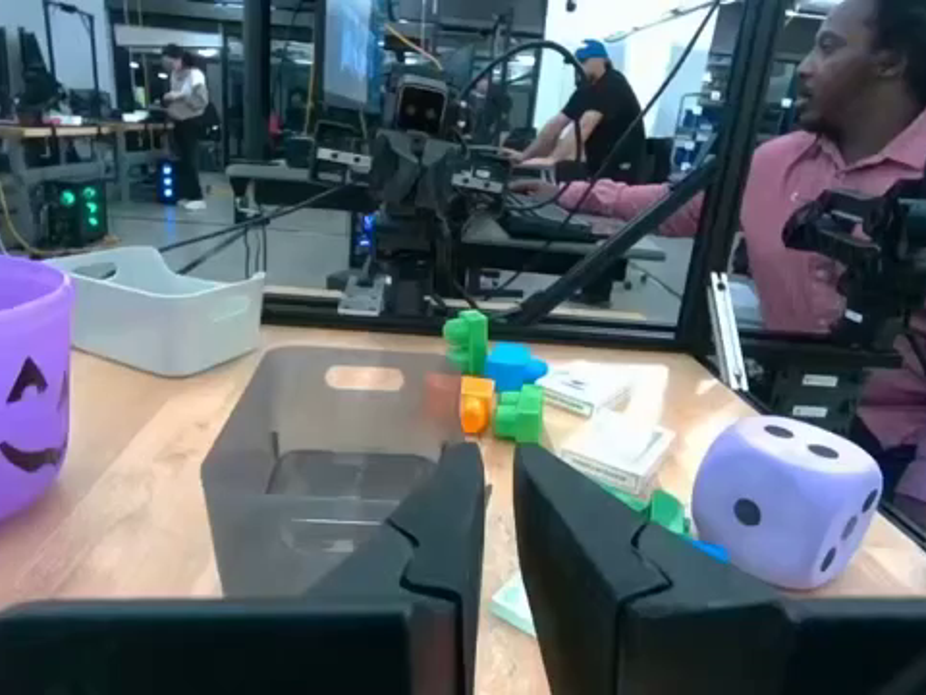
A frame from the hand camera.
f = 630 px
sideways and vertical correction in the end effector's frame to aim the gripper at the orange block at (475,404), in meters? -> right by 0.021 m, then down by 0.156 m
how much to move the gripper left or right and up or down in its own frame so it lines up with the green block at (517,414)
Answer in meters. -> right by 0.055 m, then down by 0.162 m
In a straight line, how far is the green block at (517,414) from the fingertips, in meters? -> about 0.399 m
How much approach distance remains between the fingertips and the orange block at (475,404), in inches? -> about 14.5 in
